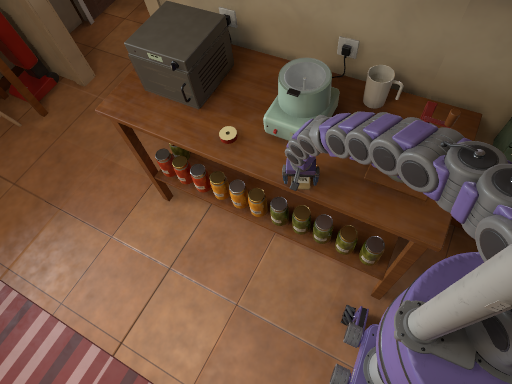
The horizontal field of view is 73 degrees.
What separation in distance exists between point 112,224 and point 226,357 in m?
1.10

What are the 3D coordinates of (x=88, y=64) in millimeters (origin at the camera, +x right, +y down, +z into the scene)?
(-1383, -1053, 2878)

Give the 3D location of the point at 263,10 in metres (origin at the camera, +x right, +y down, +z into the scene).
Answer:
(0.032, -0.768, 1.475)

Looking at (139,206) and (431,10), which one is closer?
(431,10)

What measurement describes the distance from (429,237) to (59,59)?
294.9cm

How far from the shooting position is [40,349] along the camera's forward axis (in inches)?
74.68

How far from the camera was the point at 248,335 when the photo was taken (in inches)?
72.42

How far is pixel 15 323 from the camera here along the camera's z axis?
6.498 ft

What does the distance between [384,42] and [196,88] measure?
752 millimetres

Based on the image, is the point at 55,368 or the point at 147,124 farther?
the point at 55,368

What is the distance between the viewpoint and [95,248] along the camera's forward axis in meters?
2.17

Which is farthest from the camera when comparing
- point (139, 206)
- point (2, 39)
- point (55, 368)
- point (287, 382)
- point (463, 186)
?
point (2, 39)

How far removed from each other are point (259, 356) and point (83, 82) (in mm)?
2535

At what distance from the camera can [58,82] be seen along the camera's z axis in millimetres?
2987

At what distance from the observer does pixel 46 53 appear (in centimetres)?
280.4

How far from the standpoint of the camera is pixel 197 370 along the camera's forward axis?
1.78m

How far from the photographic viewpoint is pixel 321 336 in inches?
71.03

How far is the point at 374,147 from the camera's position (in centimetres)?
68.5

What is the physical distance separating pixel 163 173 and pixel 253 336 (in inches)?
40.86

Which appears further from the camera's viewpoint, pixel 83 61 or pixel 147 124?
pixel 83 61

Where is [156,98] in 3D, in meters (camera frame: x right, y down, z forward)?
(-0.445, -0.419, 1.561)

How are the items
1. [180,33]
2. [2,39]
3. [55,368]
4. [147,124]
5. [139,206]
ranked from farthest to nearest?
1. [2,39]
2. [139,206]
3. [55,368]
4. [147,124]
5. [180,33]

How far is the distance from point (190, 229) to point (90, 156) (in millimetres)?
1009
